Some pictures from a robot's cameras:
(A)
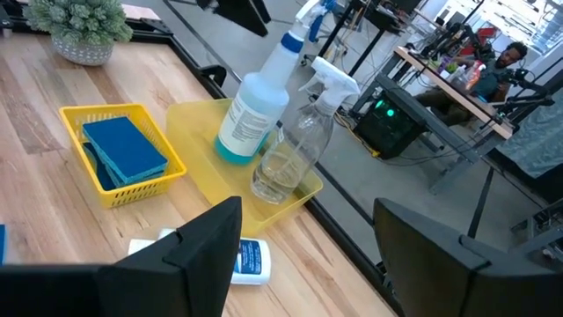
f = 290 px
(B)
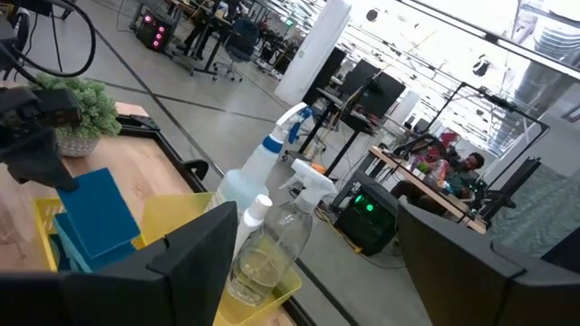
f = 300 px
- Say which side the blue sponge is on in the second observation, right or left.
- left
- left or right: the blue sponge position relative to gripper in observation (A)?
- left
